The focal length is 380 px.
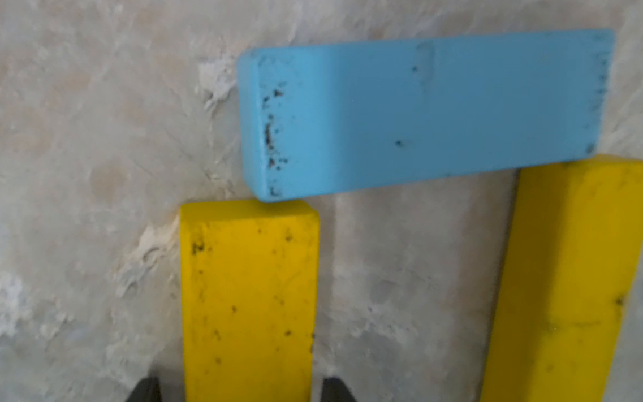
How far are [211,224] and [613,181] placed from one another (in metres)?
0.103

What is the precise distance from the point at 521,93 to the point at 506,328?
66 millimetres

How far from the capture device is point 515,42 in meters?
0.093

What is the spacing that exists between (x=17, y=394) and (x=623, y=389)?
20.0 cm

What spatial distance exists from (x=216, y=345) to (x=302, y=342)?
2.0 centimetres

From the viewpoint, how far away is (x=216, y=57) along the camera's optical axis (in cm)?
8.0

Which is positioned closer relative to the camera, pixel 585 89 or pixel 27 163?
pixel 27 163

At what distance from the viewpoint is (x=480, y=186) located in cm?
11.8

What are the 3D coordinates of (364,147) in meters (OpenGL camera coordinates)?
(0.008, 0.011, -0.085)

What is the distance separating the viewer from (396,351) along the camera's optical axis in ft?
0.398

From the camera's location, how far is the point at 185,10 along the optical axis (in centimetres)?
7.5

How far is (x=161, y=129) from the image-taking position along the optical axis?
79mm

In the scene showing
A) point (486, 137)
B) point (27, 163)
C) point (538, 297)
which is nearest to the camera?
point (27, 163)

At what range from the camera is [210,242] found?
0.244 feet

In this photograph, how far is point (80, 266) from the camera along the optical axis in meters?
0.078

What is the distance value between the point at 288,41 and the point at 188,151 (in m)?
0.033

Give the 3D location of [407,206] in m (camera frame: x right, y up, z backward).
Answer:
(0.022, -0.001, -0.110)

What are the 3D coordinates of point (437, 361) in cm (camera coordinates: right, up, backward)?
(3.4, -4.6, -12.9)

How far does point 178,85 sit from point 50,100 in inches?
1.04

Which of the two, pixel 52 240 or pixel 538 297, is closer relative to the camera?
pixel 52 240

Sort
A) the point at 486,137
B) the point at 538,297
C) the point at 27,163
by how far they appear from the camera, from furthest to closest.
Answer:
the point at 538,297
the point at 486,137
the point at 27,163

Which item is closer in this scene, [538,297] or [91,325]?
[91,325]

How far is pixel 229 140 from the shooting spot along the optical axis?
86mm
